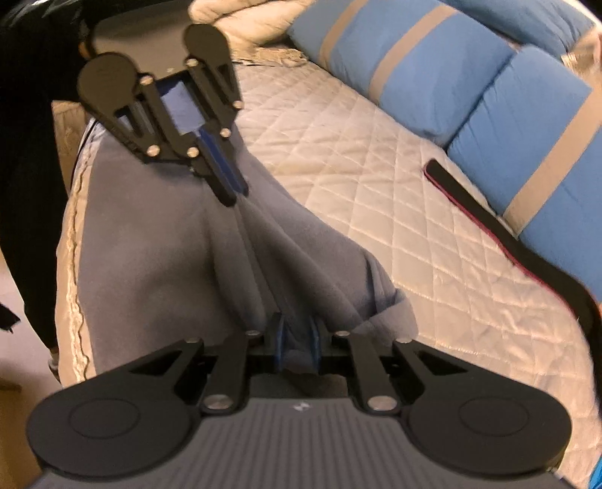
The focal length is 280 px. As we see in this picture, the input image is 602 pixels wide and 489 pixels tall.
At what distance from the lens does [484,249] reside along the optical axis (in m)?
0.302

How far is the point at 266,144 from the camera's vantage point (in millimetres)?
315

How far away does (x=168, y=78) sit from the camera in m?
0.149

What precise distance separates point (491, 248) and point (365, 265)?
0.240 m

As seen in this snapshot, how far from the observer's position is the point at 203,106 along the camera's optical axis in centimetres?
17.6

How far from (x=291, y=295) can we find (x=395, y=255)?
0.129 meters

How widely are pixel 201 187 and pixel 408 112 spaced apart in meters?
0.449

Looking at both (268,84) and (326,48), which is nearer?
(268,84)

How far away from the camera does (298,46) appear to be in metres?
0.650

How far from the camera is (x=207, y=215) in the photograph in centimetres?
19.2

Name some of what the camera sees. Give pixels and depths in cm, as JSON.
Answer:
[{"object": "grey-blue fleece garment", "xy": [151, 245], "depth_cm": 16.5}]

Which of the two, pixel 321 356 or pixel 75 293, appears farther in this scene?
pixel 75 293

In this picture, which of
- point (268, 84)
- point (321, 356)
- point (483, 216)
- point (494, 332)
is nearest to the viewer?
point (321, 356)

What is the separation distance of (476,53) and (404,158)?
307mm

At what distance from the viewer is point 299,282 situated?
0.164 meters

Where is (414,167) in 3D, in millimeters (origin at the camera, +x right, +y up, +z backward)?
(173, 131, -381)

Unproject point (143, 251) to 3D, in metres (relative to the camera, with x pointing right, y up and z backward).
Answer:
(-0.100, 0.002, -0.160)

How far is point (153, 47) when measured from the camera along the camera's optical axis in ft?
0.437
